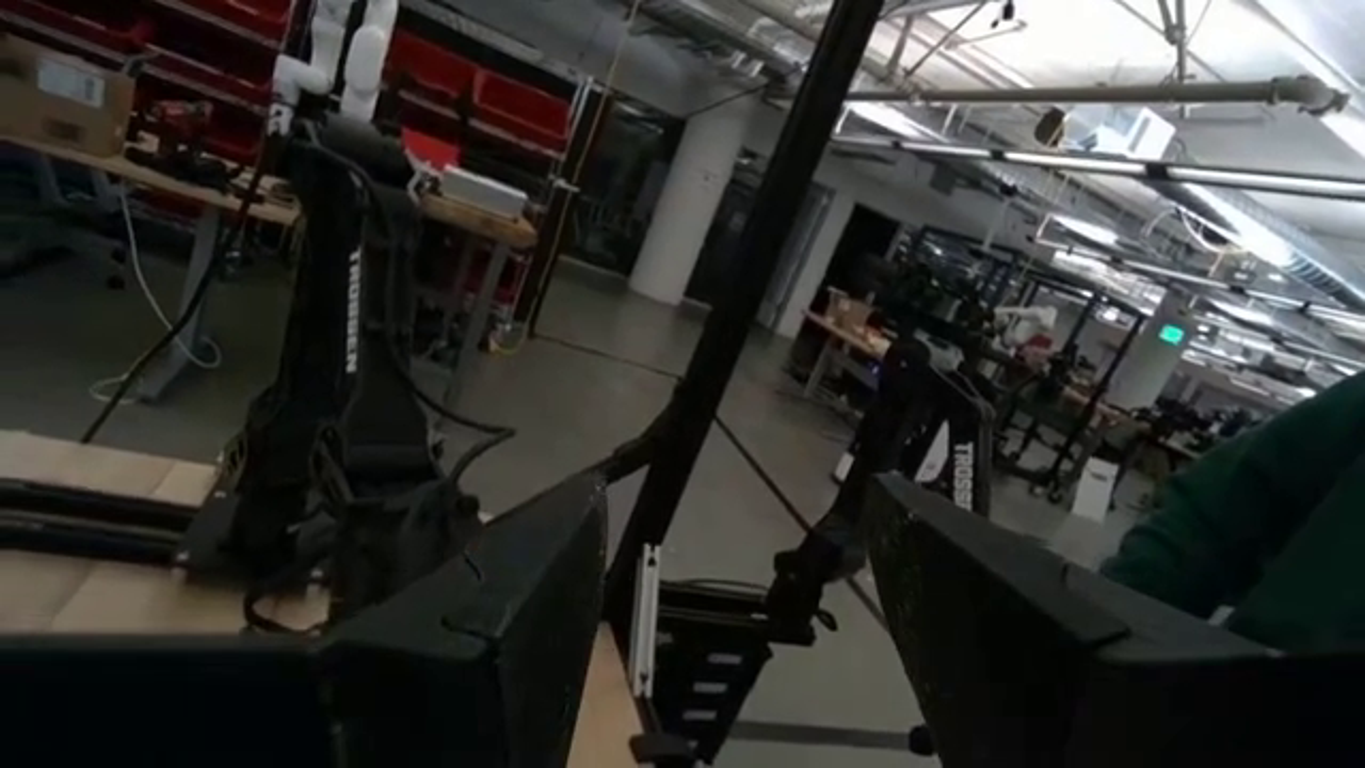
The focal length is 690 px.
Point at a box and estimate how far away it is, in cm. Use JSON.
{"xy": [69, 97], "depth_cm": 209.4}
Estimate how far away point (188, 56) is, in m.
3.468
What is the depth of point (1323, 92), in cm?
314.4
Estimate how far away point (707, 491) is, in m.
3.566
